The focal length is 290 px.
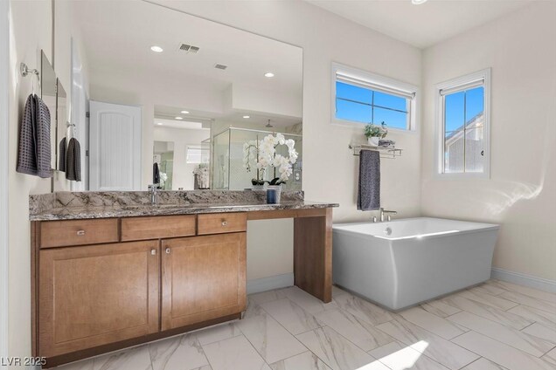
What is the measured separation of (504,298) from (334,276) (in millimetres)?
1539

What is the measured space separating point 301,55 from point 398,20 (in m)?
1.31

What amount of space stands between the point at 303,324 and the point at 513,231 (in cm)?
257

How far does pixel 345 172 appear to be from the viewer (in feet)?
10.7

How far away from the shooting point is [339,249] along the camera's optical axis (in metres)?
2.74

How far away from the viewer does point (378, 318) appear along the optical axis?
86.9 inches

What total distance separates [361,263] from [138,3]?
109 inches

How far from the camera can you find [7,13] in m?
1.06

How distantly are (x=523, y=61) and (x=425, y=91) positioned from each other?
3.50 ft

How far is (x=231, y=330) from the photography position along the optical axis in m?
2.02

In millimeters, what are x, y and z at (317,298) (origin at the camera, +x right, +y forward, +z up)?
(356, 2595, -1015)

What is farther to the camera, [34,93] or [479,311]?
[479,311]

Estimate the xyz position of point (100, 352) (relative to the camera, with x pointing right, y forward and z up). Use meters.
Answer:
(-1.04, 1.69, -0.99)

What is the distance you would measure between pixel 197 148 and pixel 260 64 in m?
1.03

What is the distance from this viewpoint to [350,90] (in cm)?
341

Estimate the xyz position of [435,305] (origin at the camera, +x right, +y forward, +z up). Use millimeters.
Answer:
(1332, 2448, -1022)

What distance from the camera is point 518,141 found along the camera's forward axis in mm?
3058

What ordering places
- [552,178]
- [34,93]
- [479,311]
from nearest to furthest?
[34,93]
[479,311]
[552,178]

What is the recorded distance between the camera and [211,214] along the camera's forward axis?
76.9 inches

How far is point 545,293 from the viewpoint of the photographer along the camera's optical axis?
2.77 m

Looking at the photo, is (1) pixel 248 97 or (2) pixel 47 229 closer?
(2) pixel 47 229

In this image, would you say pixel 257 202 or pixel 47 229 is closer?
pixel 47 229

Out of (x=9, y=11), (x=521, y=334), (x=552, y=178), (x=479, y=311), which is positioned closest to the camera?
(x=9, y=11)
